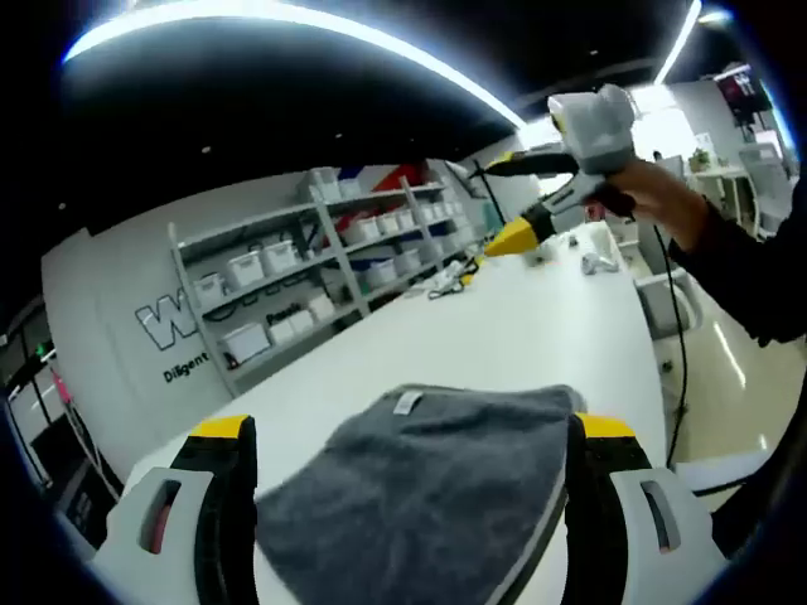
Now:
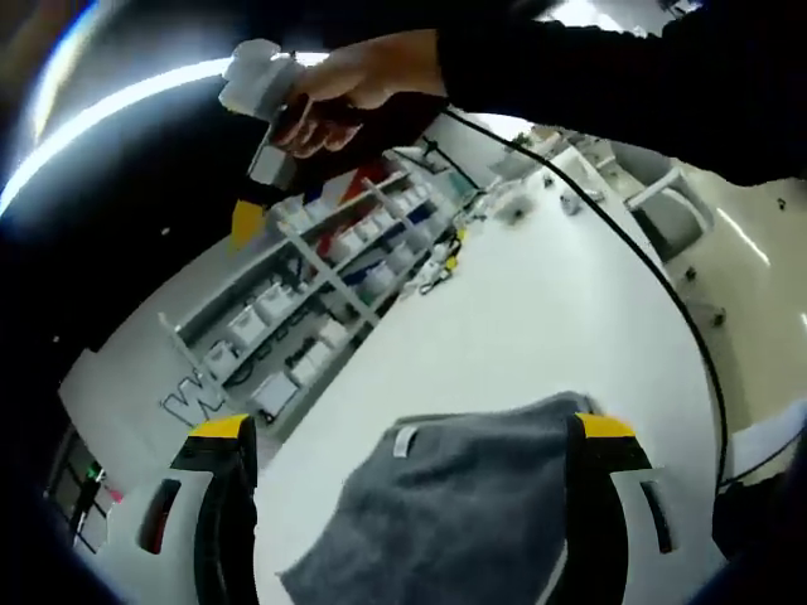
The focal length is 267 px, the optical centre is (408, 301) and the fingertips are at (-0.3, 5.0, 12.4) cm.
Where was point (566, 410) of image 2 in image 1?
[561, 396]
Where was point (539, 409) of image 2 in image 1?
[537, 393]
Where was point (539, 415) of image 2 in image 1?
[537, 397]
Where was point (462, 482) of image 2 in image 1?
[472, 433]
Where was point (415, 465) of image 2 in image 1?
[422, 420]
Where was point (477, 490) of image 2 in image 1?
[486, 441]
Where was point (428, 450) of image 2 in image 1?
[434, 411]
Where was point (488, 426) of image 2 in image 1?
[495, 399]
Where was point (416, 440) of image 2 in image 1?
[421, 403]
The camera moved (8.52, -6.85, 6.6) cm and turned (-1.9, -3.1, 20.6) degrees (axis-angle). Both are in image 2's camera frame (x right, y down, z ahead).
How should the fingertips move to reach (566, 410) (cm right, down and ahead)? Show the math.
In image 1: (561, 396)
Lens distortion: too large to triangulate
Depth ~ 19.6 cm
Right of the camera ~ 14.3 cm
Down from the camera ~ 9.9 cm
Offset = (right, down, depth) - fingertips = (14.3, 9.9, 19.6) - (-0.3, 5.0, 12.4) = (14.6, 4.9, 7.2) cm
Between the fingers? no
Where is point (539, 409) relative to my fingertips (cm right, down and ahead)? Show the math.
In image 1: (537, 393)
Lens distortion: too large to triangulate
Depth ~ 22.6 cm
Right of the camera ~ 12.9 cm
Down from the camera ~ 10.7 cm
Offset = (right, down, depth) - fingertips = (12.9, 10.7, 22.6) - (-0.3, 5.0, 12.4) = (13.2, 5.7, 10.2) cm
Between the fingers? no
